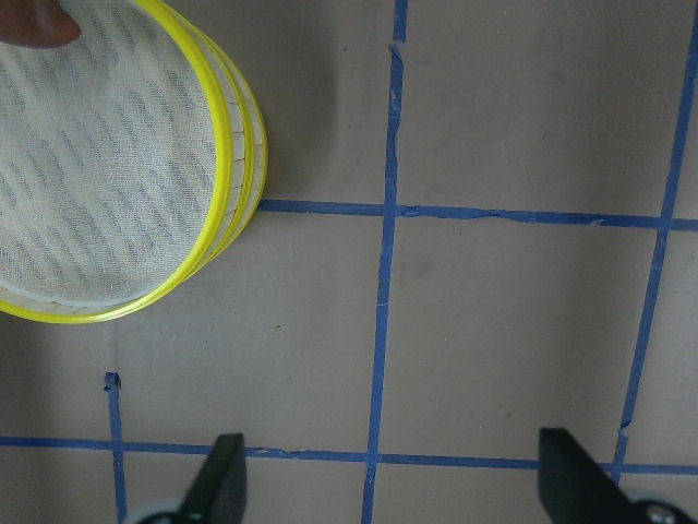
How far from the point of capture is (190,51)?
0.29m

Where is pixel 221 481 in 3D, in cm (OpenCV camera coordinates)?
(-3.0, 5.2, 12.0)

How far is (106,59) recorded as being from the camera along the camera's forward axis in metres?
0.32

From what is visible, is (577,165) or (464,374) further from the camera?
(464,374)

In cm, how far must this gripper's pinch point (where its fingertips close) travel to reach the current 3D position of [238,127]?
24.0

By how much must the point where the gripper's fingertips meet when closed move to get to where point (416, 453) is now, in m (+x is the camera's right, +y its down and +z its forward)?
(0.051, 0.124, 0.325)

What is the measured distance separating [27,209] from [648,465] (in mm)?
574

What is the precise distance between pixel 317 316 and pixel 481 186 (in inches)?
7.13

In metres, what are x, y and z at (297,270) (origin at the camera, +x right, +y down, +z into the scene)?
(-0.047, 0.006, 0.444)

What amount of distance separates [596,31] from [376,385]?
34.9 centimetres

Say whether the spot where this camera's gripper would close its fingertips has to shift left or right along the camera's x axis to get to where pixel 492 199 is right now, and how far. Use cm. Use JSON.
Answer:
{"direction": "right", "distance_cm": 10.8}

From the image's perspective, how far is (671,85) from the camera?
0.41m

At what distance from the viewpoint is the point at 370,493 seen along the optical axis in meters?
0.50

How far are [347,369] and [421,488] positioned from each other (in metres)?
0.14

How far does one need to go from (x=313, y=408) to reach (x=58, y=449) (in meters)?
0.25

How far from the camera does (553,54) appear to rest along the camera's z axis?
1.317ft

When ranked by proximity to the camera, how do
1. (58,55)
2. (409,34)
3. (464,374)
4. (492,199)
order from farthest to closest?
(464,374) → (492,199) → (409,34) → (58,55)

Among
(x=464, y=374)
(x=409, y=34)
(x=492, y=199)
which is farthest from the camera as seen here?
(x=464, y=374)

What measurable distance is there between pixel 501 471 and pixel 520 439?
0.04 meters

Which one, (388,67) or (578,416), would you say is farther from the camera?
(578,416)

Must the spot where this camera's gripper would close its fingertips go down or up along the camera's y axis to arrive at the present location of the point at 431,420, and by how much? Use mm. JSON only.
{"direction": "down", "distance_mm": 90}

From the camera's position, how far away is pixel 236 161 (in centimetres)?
32.3

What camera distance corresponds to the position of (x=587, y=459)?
0.418 ft

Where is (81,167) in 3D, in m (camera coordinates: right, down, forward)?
(-0.179, -0.064, 0.336)

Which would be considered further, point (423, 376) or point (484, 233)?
point (423, 376)

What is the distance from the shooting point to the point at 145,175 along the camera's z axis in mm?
337

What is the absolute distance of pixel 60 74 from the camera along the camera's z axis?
1.052 feet
